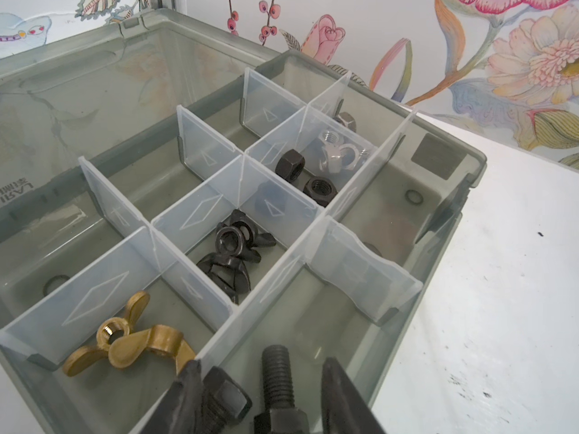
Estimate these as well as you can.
planar TCP move to the black hex-head screw at pixel (283,421):
0.9 cm right, 5.9 cm down.
Own-frame vertical end effector shift toward the grey organizer box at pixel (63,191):
Up.
fingertips to the black hex-head screw at pixel (283,421) along approach axis:
2.1 cm.
